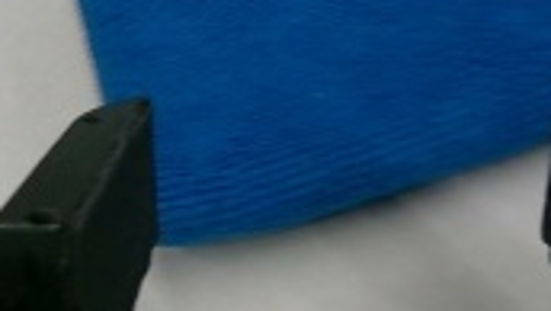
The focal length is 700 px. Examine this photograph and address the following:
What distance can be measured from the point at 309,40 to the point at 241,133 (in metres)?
0.032

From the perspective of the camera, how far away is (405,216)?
0.511 ft

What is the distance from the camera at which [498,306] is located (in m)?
0.141

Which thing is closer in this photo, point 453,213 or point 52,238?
point 52,238

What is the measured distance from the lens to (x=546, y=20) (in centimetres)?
15.8

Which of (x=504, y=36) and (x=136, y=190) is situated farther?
(x=504, y=36)

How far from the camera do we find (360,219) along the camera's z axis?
6.21 inches

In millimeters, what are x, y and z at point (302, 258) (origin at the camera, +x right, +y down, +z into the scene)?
(6, 22, 156)

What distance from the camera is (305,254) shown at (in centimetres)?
15.6

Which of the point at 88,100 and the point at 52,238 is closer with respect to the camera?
the point at 52,238

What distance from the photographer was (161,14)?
0.619 ft

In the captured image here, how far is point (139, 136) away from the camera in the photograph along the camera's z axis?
92 millimetres

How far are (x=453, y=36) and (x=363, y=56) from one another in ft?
0.071

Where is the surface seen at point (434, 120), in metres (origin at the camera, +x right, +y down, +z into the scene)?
(0.035, -0.008, 0.152)

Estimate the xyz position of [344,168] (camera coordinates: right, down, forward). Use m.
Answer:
(0.015, 0.003, 0.151)

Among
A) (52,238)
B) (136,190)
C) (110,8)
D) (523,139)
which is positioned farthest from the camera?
(110,8)

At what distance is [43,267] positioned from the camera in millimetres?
69

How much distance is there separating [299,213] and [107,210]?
77 mm

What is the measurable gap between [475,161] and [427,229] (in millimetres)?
18

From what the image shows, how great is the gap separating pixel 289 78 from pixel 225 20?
2.9cm

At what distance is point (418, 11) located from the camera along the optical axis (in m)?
0.169

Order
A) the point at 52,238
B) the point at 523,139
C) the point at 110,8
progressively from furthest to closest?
the point at 110,8 → the point at 523,139 → the point at 52,238

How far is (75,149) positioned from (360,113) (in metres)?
0.084
